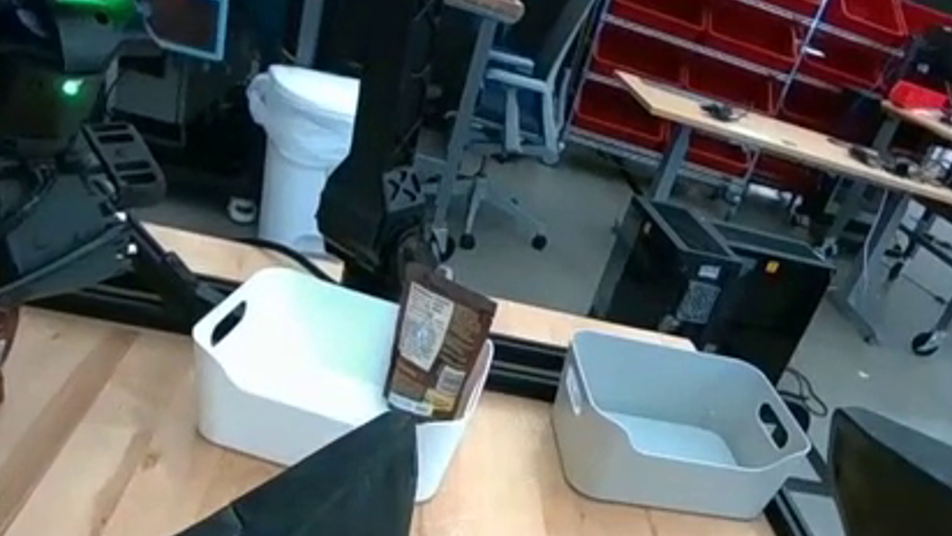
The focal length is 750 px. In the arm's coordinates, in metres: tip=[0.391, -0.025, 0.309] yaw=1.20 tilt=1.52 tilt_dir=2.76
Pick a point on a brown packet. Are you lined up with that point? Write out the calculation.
Brown packet: at (444, 319)
Spot straight below the gripper: below the image
Offset right in the image ~ -0.037 m
Offset up in the image ~ 0.391 m
Image right, in the arm's axes = (cos(yaw), sin(yaw)) = (cos(1.20), sin(1.20)) = (0.362, 0.932)
Image up, in the arm's axes = (-sin(yaw), cos(yaw)) = (-0.932, 0.362)
Move = offset right * image right + offset up * image up = -0.037 * (0.362, 0.932) + 0.391 * (-0.932, 0.362) = (-0.378, 0.107) m
Target = tip + move = (0.391, -0.025) + (-0.378, 0.107) = (0.013, 0.082) m
Distance to move = sqrt((-0.378)**2 + 0.107**2) = 0.393 m
Lined up (within 0.02 m)? 0.393 >= 0.02, so no
